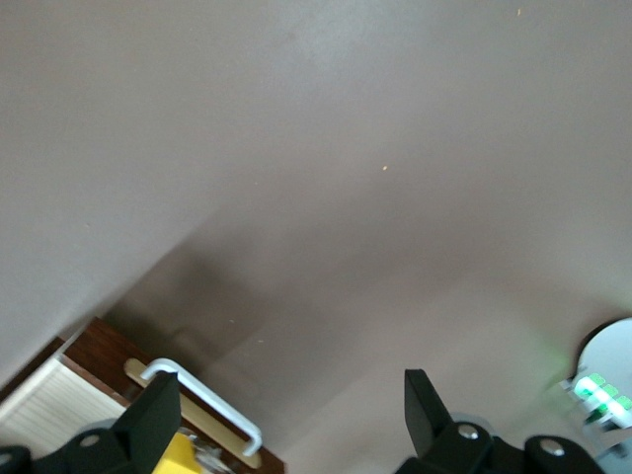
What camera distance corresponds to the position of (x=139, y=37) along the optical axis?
44.4 cm

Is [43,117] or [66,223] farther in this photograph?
[66,223]

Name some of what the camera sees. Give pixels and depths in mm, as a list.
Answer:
- handle (201,395): 432 mm

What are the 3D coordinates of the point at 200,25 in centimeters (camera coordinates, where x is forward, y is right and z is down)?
(44.5, -13.8, -25.1)

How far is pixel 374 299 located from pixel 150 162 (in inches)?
14.55

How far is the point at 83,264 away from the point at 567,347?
2.540ft

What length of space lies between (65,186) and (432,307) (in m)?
0.55

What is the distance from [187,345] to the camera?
0.58 m

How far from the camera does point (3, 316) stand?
54.1 centimetres

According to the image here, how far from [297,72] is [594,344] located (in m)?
0.62

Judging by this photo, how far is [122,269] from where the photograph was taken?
1.749 feet

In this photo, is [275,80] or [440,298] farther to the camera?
[440,298]

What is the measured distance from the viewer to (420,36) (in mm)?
469

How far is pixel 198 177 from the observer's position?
0.50 m

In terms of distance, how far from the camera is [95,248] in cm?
52.0

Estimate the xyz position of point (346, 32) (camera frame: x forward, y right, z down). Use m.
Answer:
(0.461, 0.034, -0.250)

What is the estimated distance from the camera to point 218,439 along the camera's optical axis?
443 mm

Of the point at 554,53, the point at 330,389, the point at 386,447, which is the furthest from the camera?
the point at 386,447
